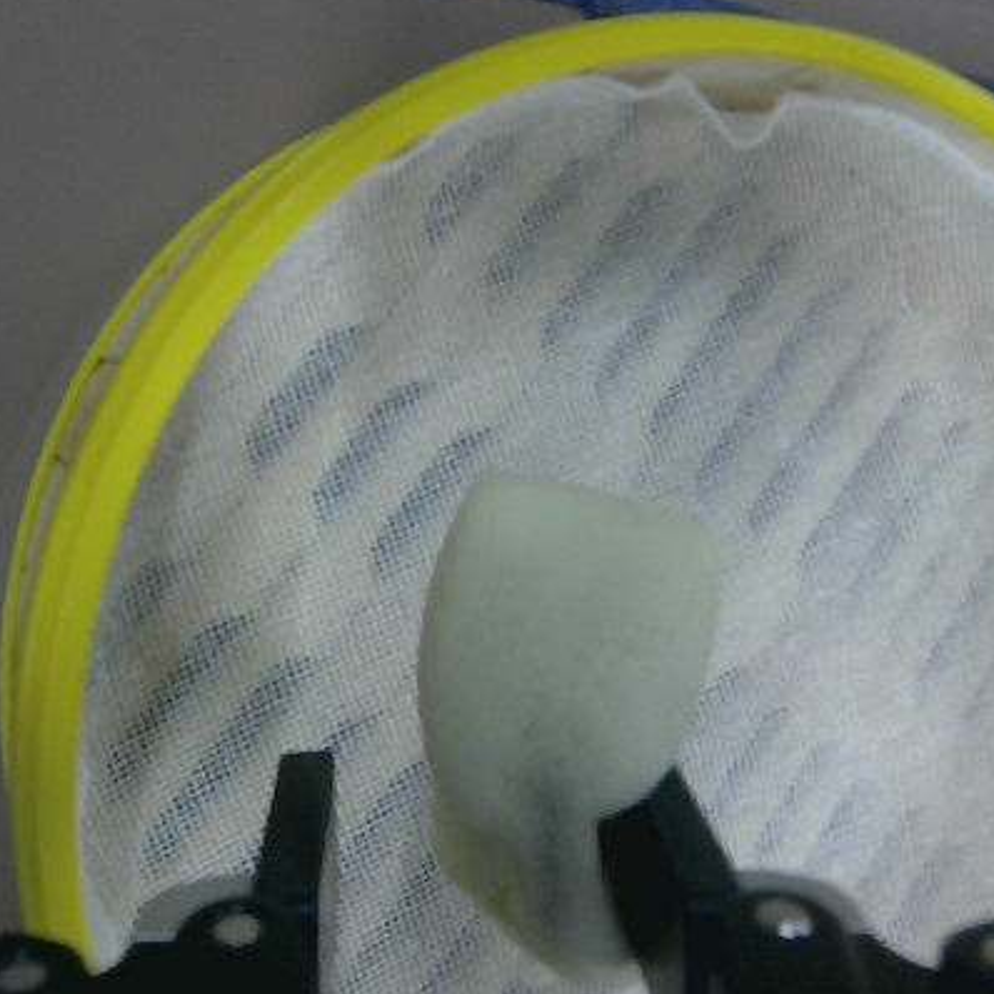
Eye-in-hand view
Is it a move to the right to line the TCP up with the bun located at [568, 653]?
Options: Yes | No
Yes
